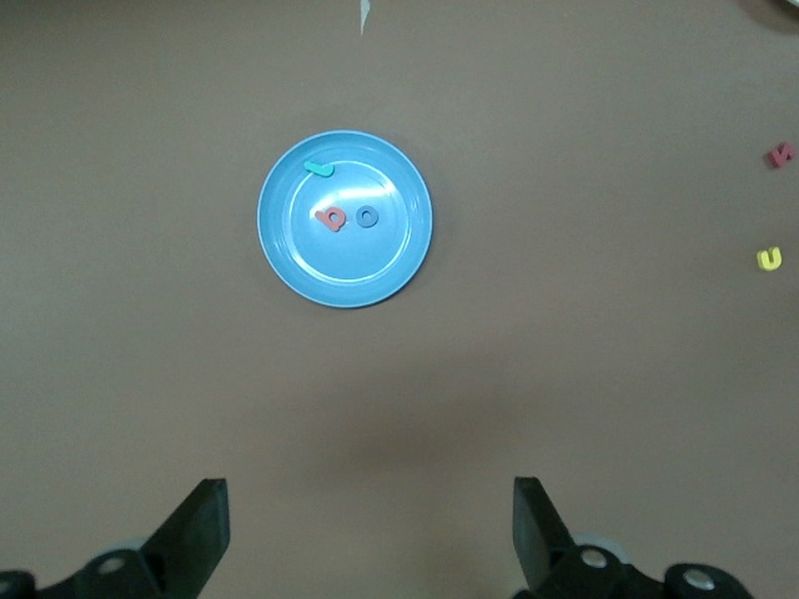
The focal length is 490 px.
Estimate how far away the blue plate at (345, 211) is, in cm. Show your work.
True size ≈ 19.7 cm
Edge pixels: (282, 156), (406, 281)
Size in the image = √((406 − 282)² + (281 − 156)²) = 176 px
Distance = focal length × true size ÷ size in the image = 490 × 19.7 ÷ 176 = 54.8 cm
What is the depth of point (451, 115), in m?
0.558
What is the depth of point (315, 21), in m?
0.543
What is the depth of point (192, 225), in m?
0.566
